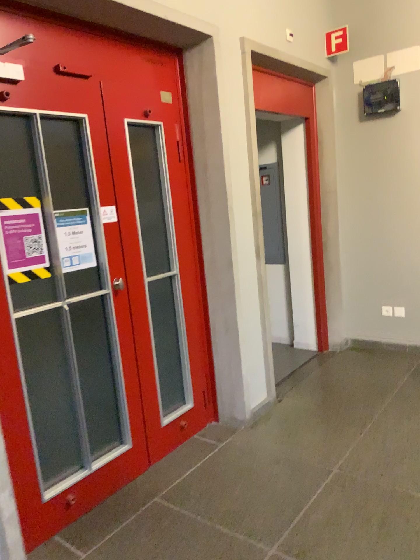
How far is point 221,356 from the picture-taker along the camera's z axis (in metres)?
3.01

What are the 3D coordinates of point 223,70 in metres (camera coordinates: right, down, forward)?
(0.08, -1.22, 2.78)

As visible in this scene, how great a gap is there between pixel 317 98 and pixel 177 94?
1.64 meters

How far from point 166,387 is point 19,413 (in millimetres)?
1055

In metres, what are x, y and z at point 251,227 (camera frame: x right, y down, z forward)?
(0.28, -0.31, 3.09)

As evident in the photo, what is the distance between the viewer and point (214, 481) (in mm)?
2477

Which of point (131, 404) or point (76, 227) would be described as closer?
point (76, 227)

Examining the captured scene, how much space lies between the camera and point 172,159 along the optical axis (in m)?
2.79

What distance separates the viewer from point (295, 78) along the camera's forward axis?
357 cm

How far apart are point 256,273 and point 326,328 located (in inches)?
60.5

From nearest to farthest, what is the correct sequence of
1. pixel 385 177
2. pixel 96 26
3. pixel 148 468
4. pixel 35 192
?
1. pixel 96 26
2. pixel 148 468
3. pixel 35 192
4. pixel 385 177

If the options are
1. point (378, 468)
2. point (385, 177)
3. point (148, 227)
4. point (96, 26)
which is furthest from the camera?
point (385, 177)

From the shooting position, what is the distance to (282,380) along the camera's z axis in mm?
3742

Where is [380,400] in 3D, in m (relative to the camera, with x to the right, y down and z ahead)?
(1.20, 0.88, 3.23)

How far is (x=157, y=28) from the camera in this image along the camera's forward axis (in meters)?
2.39

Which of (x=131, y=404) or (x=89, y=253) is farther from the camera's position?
(x=131, y=404)

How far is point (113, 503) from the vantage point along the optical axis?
2.37 meters

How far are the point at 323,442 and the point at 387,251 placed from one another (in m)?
1.96

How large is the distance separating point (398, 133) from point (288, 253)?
1.38m

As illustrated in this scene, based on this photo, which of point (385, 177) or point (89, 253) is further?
point (385, 177)

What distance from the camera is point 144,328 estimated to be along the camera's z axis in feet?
8.31

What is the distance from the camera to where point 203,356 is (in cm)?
300

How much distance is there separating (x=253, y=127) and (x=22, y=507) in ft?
10.9
